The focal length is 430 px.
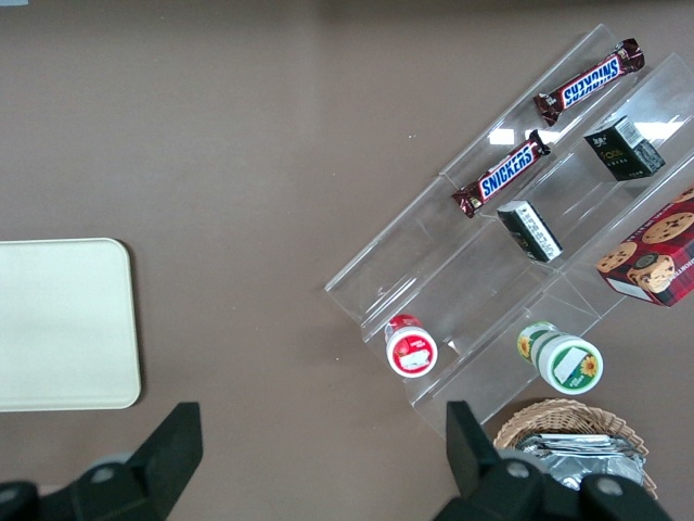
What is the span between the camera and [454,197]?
553mm

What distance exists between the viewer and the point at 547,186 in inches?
23.43

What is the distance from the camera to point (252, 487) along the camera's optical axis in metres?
0.661

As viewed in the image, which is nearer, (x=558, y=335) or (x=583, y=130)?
(x=558, y=335)

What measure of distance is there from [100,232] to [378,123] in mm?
429

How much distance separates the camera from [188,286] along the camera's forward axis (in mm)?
630

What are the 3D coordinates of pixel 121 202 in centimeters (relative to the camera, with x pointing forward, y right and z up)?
(61.9, -33.2, 7.9)

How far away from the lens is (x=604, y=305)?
512 millimetres

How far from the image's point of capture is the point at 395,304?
615 millimetres

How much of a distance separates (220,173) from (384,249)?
257 millimetres

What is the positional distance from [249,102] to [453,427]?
0.571 m

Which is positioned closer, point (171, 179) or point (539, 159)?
point (539, 159)

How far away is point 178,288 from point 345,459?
1.175 feet

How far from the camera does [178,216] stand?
0.620 metres

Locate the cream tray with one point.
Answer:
[60, 323]

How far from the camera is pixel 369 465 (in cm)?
65.4

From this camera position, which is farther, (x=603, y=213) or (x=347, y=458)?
(x=347, y=458)

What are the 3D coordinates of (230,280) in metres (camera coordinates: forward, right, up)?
(0.628, -0.180, -0.034)
